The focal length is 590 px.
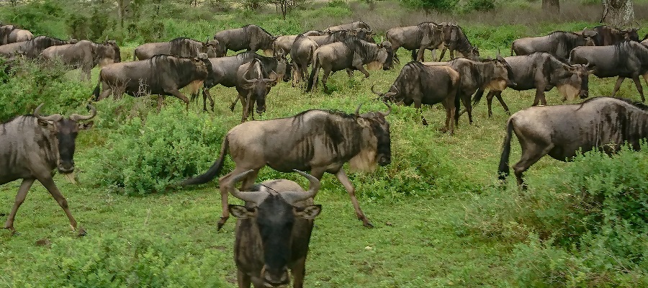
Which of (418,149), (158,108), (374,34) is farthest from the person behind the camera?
(374,34)

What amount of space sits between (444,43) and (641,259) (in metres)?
15.1

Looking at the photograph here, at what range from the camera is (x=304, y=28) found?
2758 cm

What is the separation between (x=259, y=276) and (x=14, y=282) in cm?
184

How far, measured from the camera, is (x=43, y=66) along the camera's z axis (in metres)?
12.6

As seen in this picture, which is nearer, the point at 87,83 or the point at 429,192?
the point at 429,192

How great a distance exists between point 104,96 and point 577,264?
10.00 m

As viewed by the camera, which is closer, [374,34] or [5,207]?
[5,207]

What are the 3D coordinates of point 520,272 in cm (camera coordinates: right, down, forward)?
(162, 106, 489)

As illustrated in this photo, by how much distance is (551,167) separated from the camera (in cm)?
888

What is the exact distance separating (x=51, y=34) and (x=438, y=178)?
2151cm

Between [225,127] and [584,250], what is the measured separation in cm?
610

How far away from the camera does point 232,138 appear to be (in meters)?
6.96

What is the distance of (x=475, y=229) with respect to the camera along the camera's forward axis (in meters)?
6.56

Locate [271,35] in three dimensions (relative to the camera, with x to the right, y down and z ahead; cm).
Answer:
(-196, -402, 2200)

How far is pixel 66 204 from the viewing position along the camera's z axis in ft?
22.9

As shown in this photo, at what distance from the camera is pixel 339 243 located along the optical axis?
6.55m

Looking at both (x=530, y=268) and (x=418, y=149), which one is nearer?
(x=530, y=268)

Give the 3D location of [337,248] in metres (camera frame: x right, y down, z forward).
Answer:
(0.14, 1.13, 6.43)

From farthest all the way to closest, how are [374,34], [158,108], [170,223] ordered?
[374,34] → [158,108] → [170,223]

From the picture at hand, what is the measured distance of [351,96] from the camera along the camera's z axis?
14133 mm

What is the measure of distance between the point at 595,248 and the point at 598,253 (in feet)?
0.92

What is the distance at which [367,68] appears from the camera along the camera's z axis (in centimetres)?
1669
